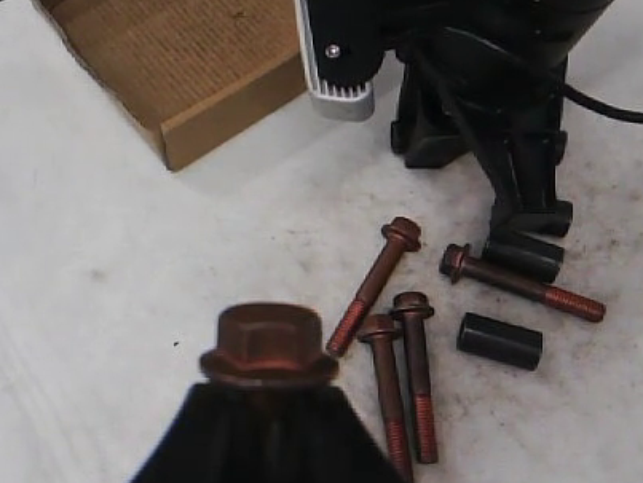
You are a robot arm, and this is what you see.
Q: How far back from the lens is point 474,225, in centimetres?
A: 39.8
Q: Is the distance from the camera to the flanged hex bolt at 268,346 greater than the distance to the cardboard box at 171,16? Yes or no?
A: No.
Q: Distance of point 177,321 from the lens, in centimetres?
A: 36.9
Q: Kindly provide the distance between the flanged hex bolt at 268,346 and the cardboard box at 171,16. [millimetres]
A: 380
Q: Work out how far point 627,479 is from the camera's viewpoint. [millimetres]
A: 345
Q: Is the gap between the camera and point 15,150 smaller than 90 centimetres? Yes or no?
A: Yes.
